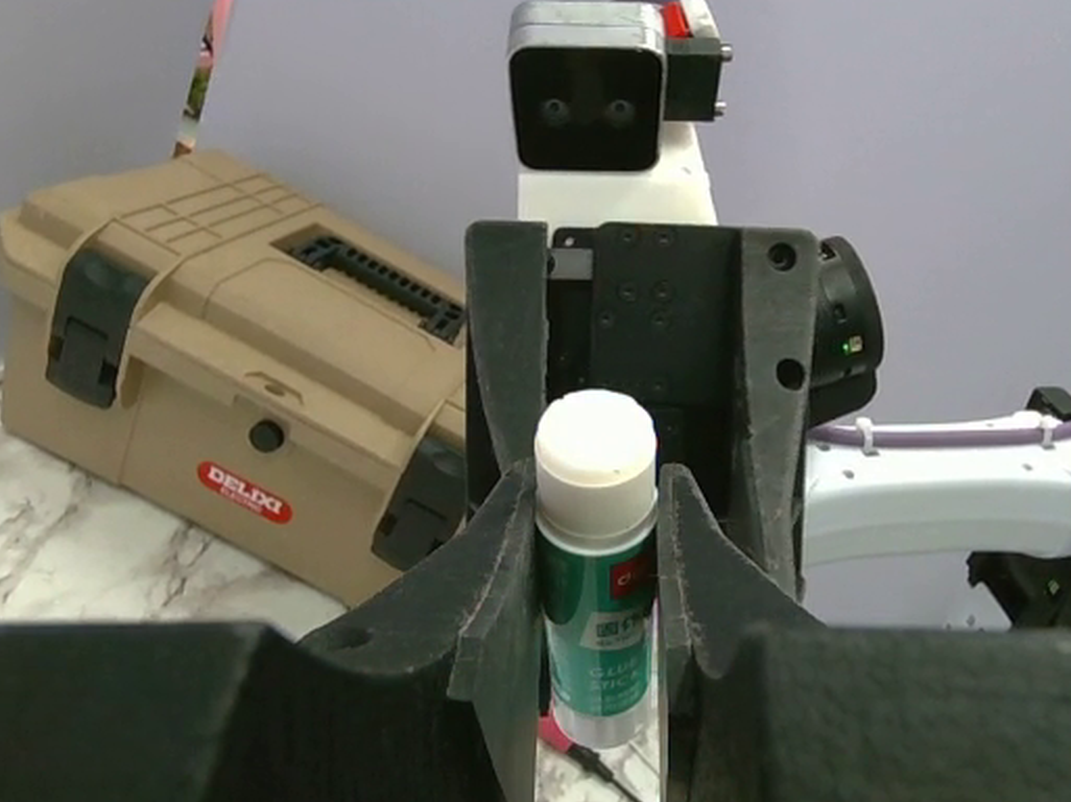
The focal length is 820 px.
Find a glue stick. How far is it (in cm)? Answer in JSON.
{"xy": [596, 447], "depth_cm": 11.6}
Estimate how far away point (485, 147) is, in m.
0.754
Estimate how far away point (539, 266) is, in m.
0.213
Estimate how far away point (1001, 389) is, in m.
0.767
